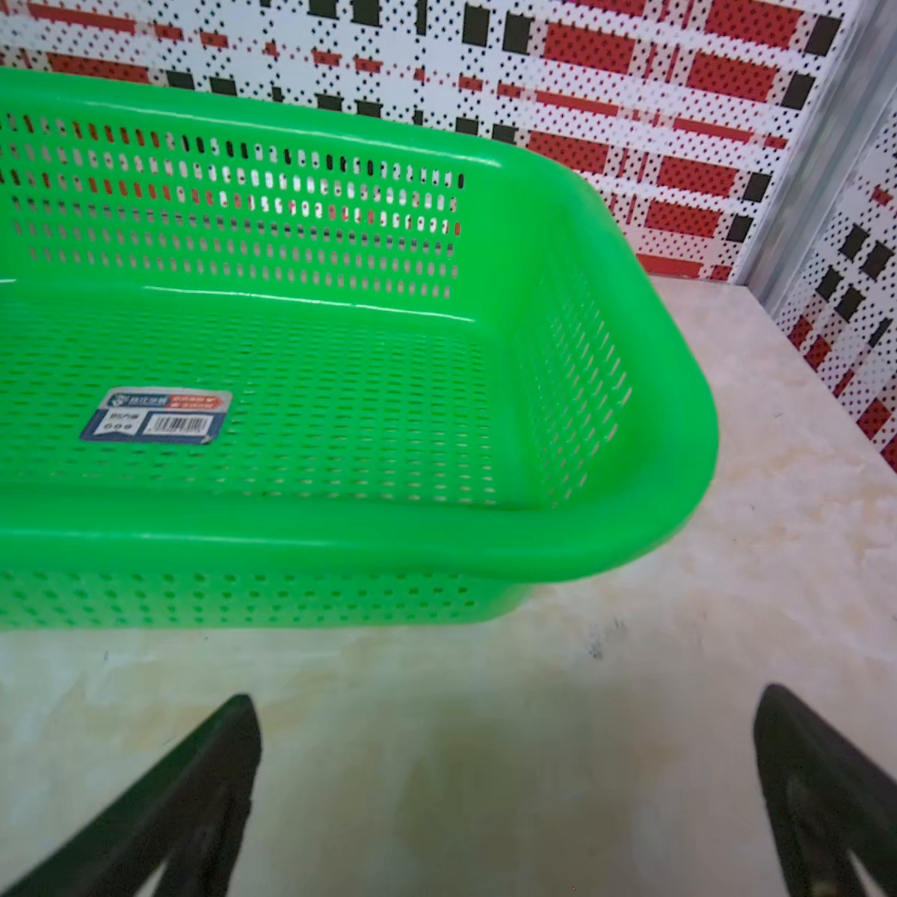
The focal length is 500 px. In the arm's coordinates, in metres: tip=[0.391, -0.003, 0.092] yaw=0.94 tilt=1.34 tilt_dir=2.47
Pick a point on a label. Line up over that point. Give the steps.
Label: at (165, 415)
Going straight down, the gripper lands at: (458, 849)
Offset right in the picture ≈ -0.146 m
Offset up in the picture ≈ 0.142 m
Picture right, in the arm's axes = (cos(yaw), sin(yaw)) = (cos(0.94), sin(0.94)) = (0.590, 0.808)
Picture up, in the arm's axes = (-sin(yaw), cos(yaw)) = (-0.808, 0.590)
Move = offset right × picture right + offset up × picture up = -0.146 × (0.590, 0.808) + 0.142 × (-0.808, 0.590) = (-0.201, -0.034) m
New position = tip + move = (0.391, -0.003) + (-0.201, -0.034) = (0.190, -0.037) m
Length of the move = √((-0.201)² + (-0.034)²) = 0.204 m
Lined up before the move (within 0.02 m)? 0.204 ≥ 0.02, so no
